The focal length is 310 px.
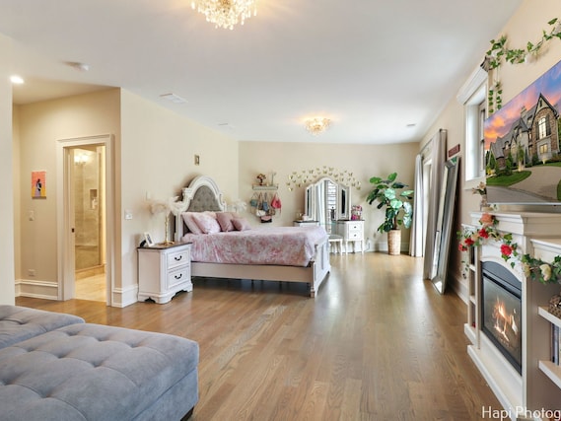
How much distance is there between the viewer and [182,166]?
4.99m

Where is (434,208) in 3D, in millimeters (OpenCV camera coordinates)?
(2353, -30, 4696)

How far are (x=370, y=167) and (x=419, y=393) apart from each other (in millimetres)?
6208

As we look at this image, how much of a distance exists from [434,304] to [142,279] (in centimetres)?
360

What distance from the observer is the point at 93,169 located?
6.33 meters

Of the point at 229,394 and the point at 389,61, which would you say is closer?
the point at 229,394

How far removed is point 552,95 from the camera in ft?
5.34

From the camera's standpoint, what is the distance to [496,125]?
7.66 ft

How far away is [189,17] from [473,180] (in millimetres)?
3199

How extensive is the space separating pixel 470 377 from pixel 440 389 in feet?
1.03

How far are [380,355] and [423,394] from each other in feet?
1.72

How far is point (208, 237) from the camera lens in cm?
454

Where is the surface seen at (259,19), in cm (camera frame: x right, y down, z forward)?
(-16, -150, 241)

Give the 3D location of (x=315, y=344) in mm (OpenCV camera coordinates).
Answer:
(293, 1136, 2609)

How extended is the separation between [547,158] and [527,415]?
1.36 metres

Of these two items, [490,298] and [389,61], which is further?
[389,61]

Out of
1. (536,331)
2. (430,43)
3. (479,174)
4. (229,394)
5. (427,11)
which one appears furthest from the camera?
(479,174)

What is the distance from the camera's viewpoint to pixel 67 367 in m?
1.32

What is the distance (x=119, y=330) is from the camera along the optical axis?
5.74 ft

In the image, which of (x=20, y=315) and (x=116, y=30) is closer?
(x=20, y=315)

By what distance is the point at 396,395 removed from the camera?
1.89 metres

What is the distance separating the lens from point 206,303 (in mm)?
3820

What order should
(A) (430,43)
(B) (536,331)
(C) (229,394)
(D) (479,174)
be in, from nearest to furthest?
(B) (536,331) < (C) (229,394) < (A) (430,43) < (D) (479,174)
